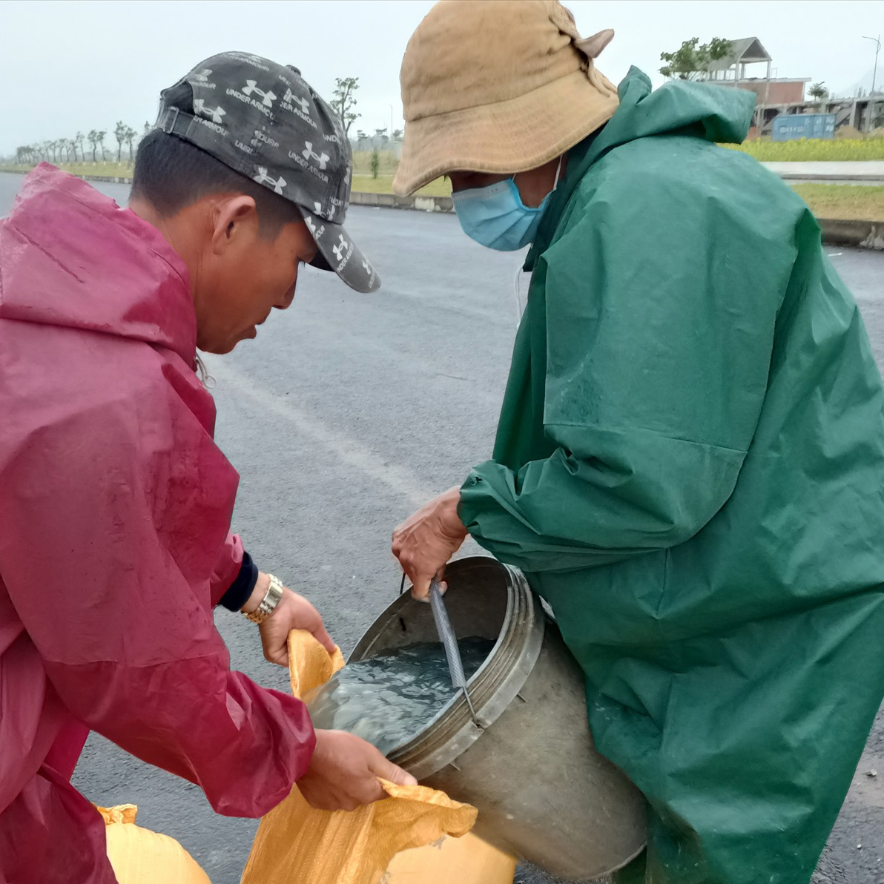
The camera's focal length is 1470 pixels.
(1) If I'm looking through this camera, how far away is the blue surgical face mask located at (496, 216)?
Solution: About 1.44 m
(2) Let me know the depth of the camouflage baseball cap located at (274, 144).
Solution: About 1.17 m
(3) Depth estimate for the spot at (541, 669), please.
Solution: About 1.37 m
(4) Compute the depth of the spot at (756, 392) in camera coordinates.
Solution: About 1.20 m
(5) Depth to the spot at (680, 761), please.
Solution: About 1.30 m
